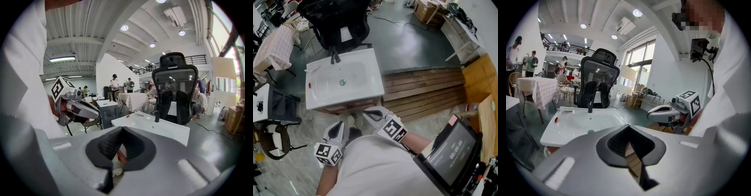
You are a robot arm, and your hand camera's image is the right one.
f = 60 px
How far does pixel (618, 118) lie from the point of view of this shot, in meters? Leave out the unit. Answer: 0.56
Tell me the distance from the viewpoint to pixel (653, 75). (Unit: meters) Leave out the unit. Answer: 2.60
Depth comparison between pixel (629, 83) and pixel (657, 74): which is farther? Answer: pixel (629, 83)
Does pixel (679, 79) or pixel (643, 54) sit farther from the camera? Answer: pixel (643, 54)
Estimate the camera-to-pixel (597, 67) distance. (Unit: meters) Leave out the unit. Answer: 0.60
